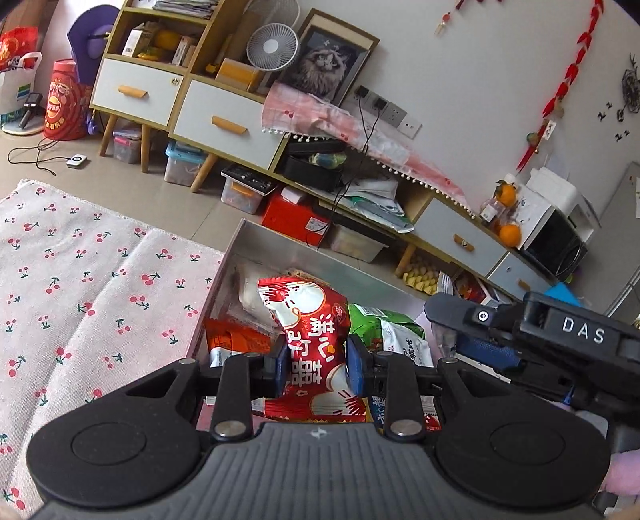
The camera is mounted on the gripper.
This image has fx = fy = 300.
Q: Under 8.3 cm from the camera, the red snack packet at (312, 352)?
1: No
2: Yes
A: 1: No
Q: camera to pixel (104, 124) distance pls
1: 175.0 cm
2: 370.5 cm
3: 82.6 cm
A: 3: 82.6 cm
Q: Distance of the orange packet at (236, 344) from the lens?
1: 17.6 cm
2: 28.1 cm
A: 1: 17.6 cm
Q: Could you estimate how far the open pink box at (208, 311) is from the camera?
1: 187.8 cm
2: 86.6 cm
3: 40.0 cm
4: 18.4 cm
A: 4: 18.4 cm
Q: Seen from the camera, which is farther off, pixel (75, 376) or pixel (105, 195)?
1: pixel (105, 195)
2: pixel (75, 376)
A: 1: pixel (105, 195)
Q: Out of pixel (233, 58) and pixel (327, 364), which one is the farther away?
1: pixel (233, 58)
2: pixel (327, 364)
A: 1: pixel (233, 58)
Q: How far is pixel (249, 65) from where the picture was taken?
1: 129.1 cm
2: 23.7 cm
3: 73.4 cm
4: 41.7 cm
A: 3: 73.4 cm
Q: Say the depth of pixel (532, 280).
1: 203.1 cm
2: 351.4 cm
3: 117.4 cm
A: 3: 117.4 cm
